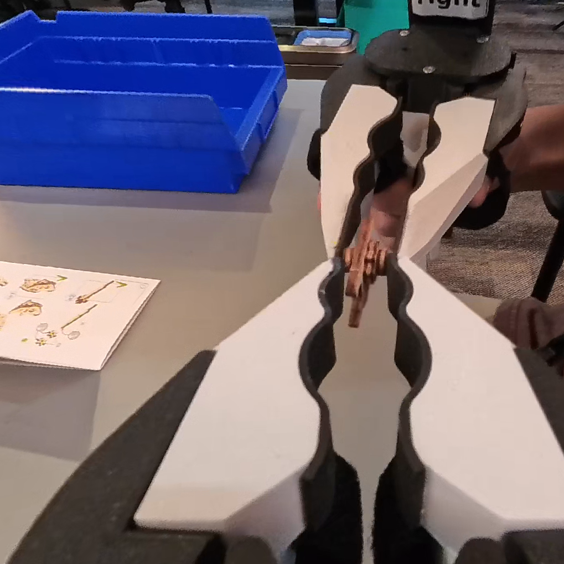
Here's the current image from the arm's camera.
<question>Is it the spot at pixel (140, 63) or the spot at pixel (372, 20) that's farther from the camera?</question>
<answer>spot at pixel (372, 20)</answer>
<question>Is it the spot at pixel (464, 174) or the spot at pixel (189, 120) that's farther from the camera?</question>
<answer>spot at pixel (189, 120)</answer>
<question>Is it the spot at pixel (160, 10) or the spot at pixel (245, 123) that's farther from the camera?</question>
<answer>spot at pixel (160, 10)</answer>
<question>Could you estimate how far the spot at pixel (151, 176) is from the camera? Use mm. Leave out the unit.</question>
<answer>479</answer>
<question>Now find how far the spot at pixel (140, 63) is from the spot at pixel (151, 176). Use mm. Leave out the unit.</question>
<answer>204</answer>
